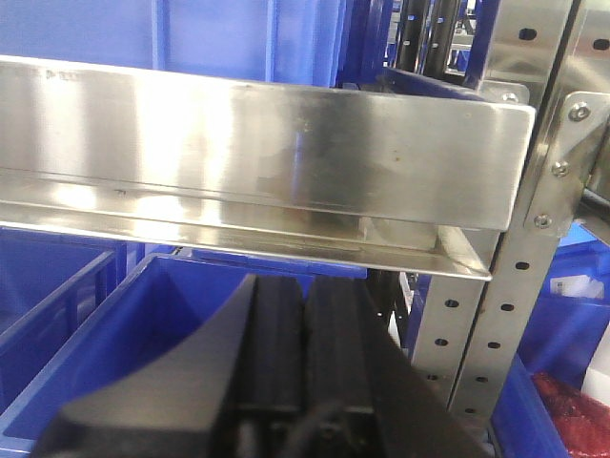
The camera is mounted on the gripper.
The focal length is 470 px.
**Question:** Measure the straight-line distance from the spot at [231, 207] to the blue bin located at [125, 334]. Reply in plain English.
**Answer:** 62.6 centimetres or so.

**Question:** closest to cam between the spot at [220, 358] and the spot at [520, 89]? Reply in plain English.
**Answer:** The spot at [220, 358] is the nearer one.

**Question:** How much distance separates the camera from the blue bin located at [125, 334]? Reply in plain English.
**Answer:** The camera is 81.1 centimetres from the blue bin located at [125, 334].

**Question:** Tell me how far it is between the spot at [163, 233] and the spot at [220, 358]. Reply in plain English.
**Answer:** roughly 21.4 centimetres

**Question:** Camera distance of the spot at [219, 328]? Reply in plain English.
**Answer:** 9.2 centimetres, roughly.

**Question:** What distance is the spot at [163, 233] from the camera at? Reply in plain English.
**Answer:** Around 28.3 centimetres.

